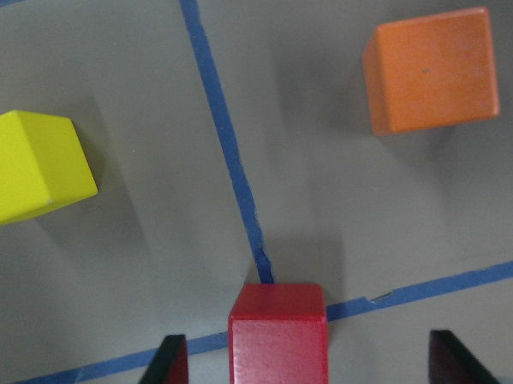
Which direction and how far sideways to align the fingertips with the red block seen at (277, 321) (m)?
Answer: Left by 0.011 meters.
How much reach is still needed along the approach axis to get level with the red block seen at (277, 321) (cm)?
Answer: 3.7 centimeters.
